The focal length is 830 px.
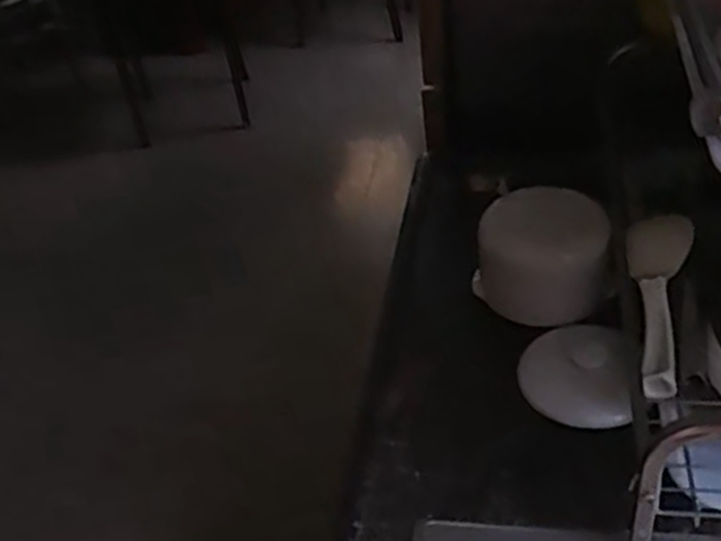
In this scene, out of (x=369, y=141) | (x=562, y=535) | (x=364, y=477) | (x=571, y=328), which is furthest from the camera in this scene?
(x=369, y=141)

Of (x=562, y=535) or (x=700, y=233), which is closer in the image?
(x=562, y=535)

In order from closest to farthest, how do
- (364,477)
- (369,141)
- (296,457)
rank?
1. (364,477)
2. (296,457)
3. (369,141)

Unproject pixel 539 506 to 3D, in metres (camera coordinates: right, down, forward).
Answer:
(0.130, 0.171, 0.596)

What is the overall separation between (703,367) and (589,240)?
148mm

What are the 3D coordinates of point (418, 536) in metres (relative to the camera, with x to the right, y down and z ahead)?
(0.042, 0.192, 0.597)

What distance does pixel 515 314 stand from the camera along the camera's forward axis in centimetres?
76.3

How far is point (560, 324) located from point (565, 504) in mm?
208

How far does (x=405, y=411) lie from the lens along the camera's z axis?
0.704 m

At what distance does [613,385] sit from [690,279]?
0.355 ft

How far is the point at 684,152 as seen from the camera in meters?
0.825

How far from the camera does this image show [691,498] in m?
0.545

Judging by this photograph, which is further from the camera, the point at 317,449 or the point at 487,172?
the point at 317,449

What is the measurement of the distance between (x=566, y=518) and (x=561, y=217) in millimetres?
267

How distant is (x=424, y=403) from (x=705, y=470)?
0.772 feet

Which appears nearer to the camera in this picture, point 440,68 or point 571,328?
point 571,328

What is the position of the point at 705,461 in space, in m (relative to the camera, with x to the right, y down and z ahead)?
(0.245, 0.136, 0.577)

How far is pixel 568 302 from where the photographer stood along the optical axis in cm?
74.6

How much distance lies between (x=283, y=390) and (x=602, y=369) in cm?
161.5

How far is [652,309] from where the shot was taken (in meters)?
0.661

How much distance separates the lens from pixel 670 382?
0.604 m

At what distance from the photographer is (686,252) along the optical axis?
26.59 inches

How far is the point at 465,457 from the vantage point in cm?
65.1
